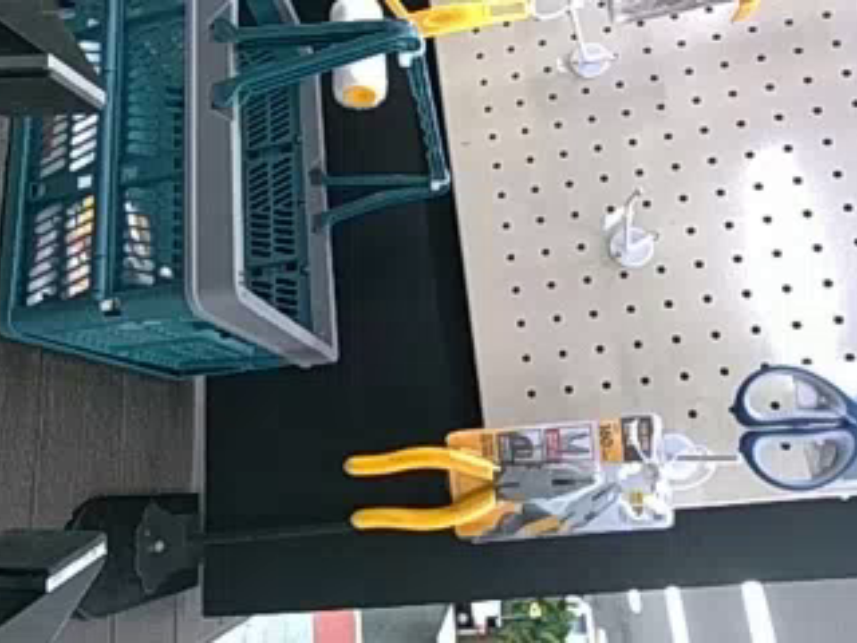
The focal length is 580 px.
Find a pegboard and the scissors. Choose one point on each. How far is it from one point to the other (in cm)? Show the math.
Pegboard: at (767, 116), depth ≈ 47.9 cm
Scissors: at (850, 424), depth ≈ 33.8 cm
Gap in the image plane ≈ 23.5 cm
Depth gap = 47.9 - 33.8 = 14.1 cm
Distance = sqrt(gap in the image plane^2 + depth gap^2) = sqrt(23.5^2 + 14.1^2) = 27.4 cm
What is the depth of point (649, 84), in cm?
50.7
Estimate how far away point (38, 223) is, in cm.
36.6
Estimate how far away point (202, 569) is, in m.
0.526
